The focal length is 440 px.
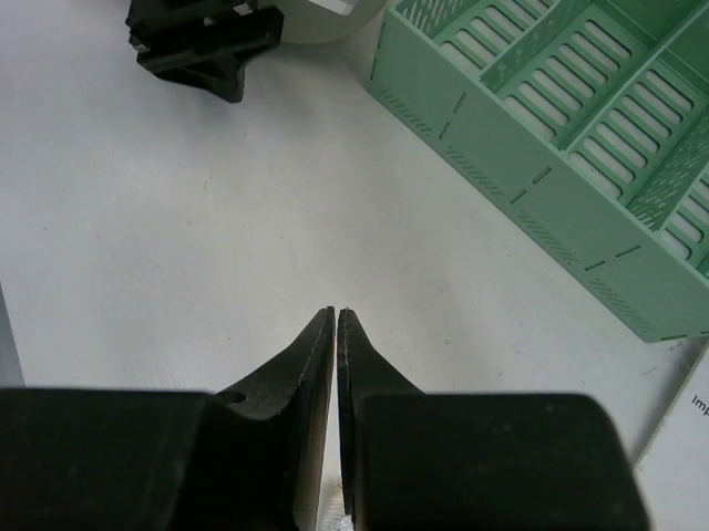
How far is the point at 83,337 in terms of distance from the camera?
0.984 ft

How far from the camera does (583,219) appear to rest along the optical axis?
1.021 feet

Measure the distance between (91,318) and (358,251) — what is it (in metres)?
0.199

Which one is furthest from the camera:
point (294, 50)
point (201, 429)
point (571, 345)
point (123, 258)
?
point (294, 50)

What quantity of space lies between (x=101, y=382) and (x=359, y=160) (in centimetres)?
25.6

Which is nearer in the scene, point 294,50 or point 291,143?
point 291,143

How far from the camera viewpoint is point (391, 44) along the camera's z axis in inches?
13.10

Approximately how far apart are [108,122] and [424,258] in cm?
27.9

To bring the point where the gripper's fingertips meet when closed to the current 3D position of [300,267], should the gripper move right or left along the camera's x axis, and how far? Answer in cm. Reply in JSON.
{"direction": "left", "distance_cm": 3.5}

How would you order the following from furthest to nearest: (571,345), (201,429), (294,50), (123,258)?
(294,50) → (571,345) → (123,258) → (201,429)

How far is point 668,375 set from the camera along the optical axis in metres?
0.349

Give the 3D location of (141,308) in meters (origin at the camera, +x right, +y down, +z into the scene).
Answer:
(-0.154, 0.026, 0.311)

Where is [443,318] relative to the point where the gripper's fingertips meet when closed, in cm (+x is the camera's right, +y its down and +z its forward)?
(7.5, 1.9, 18.9)

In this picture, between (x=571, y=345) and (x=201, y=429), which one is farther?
(x=571, y=345)

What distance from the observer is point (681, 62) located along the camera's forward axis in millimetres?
424

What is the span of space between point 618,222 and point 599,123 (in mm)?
169

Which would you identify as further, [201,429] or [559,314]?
[559,314]

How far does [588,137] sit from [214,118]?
1.114 ft

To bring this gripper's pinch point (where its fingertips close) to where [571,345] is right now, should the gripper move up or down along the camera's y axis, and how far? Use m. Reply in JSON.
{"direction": "down", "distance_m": 0.043}

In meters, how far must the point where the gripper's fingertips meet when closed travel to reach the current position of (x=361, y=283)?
0.188

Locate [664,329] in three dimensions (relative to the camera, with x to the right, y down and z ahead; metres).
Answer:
(0.235, 0.043, 0.326)

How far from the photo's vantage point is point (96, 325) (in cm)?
30.3

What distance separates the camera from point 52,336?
298mm

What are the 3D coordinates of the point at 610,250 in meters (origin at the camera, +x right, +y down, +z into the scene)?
(0.186, -0.016, 0.312)

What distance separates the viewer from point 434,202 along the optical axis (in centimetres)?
36.6

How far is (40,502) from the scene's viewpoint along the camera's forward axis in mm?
29

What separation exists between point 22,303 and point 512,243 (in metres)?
0.374
